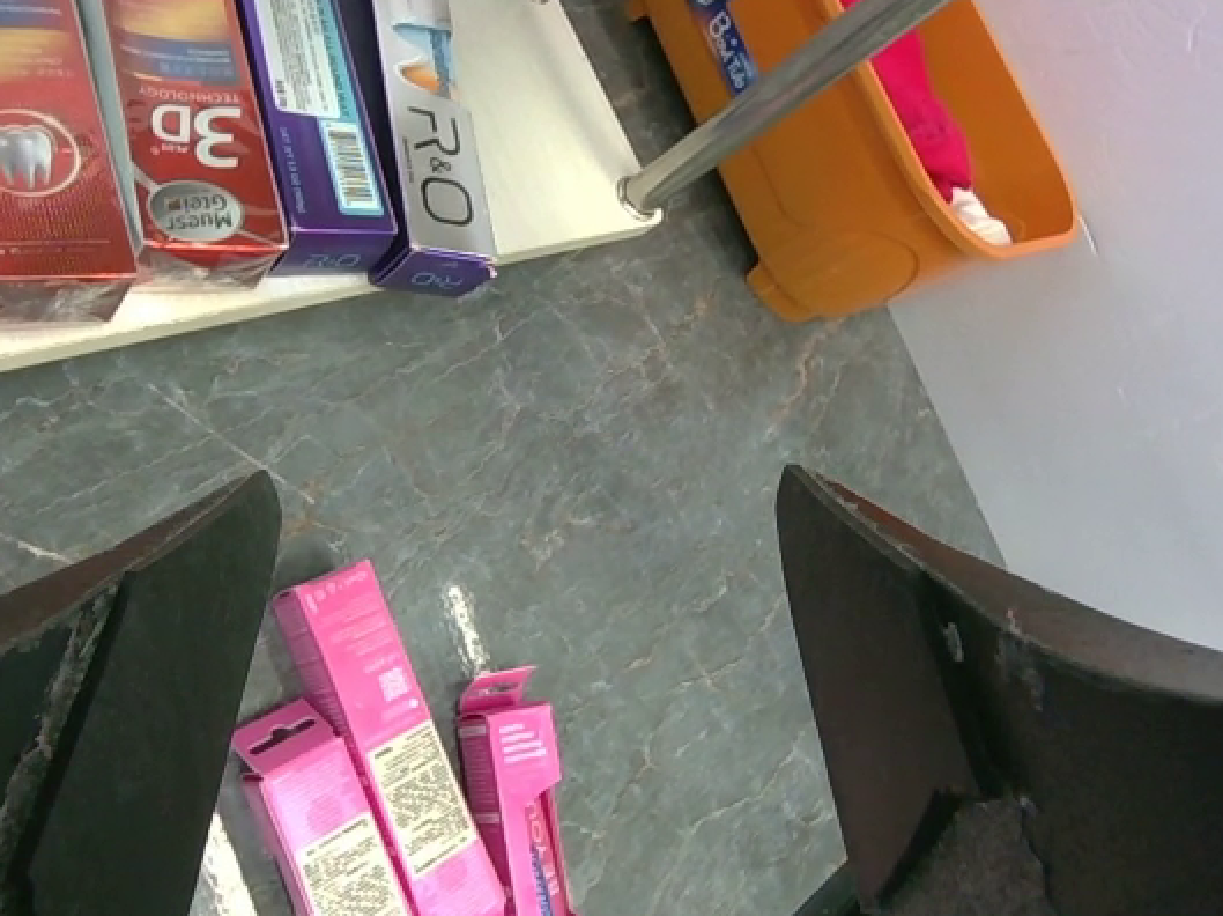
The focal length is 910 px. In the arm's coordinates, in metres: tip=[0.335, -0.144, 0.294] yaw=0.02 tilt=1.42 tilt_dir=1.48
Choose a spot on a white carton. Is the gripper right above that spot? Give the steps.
White carton: pixel (442, 121)
Where the gripper would land: (127, 715)
Gap right in the picture ≈ 0.065 m
Gap up in the picture ≈ 0.257 m
Picture right, in the arm's axes = (cos(yaw), sin(yaw)) = (cos(0.02), sin(0.02)) = (1.000, 0.020)
Picture up, in the arm's axes = (-sin(yaw), cos(yaw)) = (-0.020, 1.000)
Move = gap right × picture right + gap up × picture up = 0.065 × (1.000, 0.020) + 0.257 × (-0.020, 1.000) = (0.060, 0.258) m
New position = tip + move = (0.335, -0.144) + (0.060, 0.258) = (0.395, 0.114) m
Length of the move = √(0.060² + 0.258²) = 0.265 m
Lined up (within 0.02 m)? 0.265 ≥ 0.02, so no
